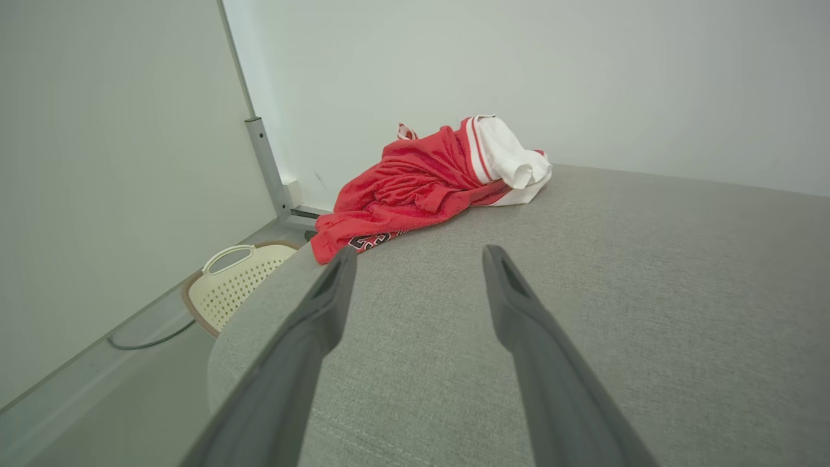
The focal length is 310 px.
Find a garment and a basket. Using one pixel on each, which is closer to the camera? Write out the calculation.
Garment: pixel (445, 172), depth ≈ 35.8 cm
Basket: pixel (217, 290), depth ≈ 69.5 cm
Depths: 35.8 < 69.5
Closer: garment
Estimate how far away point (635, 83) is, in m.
0.55
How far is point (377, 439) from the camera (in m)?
0.21
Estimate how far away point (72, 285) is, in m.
0.55
